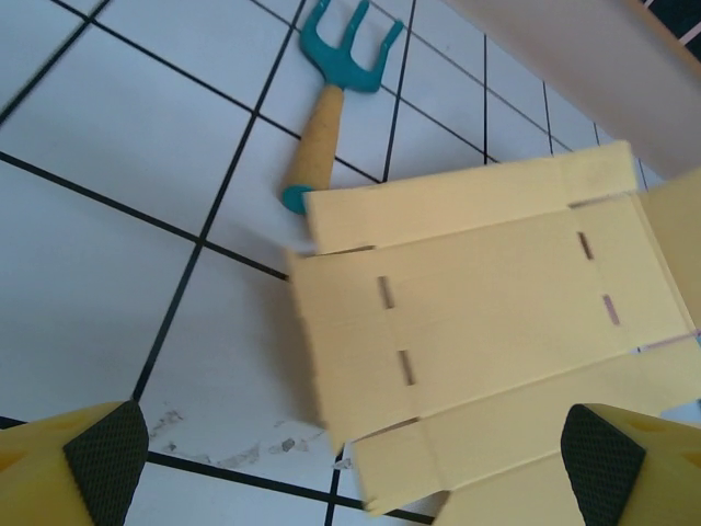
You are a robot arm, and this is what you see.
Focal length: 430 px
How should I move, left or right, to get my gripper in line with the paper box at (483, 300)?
right
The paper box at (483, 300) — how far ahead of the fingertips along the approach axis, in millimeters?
159
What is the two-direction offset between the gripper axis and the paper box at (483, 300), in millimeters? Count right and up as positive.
80, -65
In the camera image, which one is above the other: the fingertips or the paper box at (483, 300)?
the paper box at (483, 300)
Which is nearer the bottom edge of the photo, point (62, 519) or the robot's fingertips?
point (62, 519)
